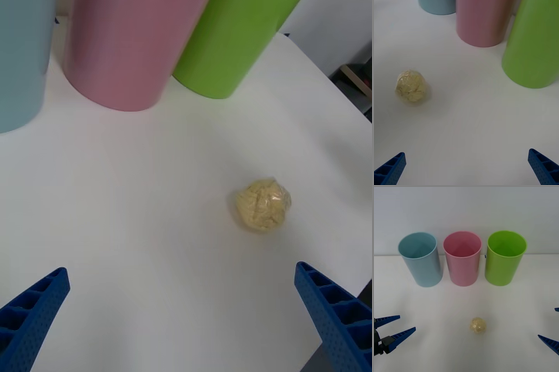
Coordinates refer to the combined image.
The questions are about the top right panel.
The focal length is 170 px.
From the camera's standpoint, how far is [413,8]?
554 mm

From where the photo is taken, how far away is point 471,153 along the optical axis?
12.54 inches

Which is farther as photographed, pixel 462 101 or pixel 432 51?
pixel 432 51

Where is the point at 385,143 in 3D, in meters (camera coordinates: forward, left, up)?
(0.317, 0.159, -0.099)

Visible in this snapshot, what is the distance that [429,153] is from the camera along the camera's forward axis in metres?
0.31

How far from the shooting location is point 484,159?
0.31 metres

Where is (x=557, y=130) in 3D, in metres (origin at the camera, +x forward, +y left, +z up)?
(0.360, -0.203, -0.085)

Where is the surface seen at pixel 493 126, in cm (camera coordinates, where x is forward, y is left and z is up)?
(35.4, -5.9, -7.4)

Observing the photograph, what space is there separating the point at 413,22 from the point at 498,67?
0.29 m

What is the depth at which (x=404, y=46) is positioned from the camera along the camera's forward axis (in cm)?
46.2

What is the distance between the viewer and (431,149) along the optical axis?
31.7 centimetres

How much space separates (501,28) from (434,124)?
302 millimetres

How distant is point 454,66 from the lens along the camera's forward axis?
0.44m

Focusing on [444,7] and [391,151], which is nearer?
[391,151]

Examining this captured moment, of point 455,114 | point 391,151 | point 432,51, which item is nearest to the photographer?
point 391,151

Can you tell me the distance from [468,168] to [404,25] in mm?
440

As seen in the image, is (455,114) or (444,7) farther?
(444,7)

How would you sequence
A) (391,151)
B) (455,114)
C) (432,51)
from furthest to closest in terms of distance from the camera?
1. (432,51)
2. (455,114)
3. (391,151)

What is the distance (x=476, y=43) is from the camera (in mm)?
475

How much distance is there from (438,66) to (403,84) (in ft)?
0.41

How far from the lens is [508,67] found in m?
0.42

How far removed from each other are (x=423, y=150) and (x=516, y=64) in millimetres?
275

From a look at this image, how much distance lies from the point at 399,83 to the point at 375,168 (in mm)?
167
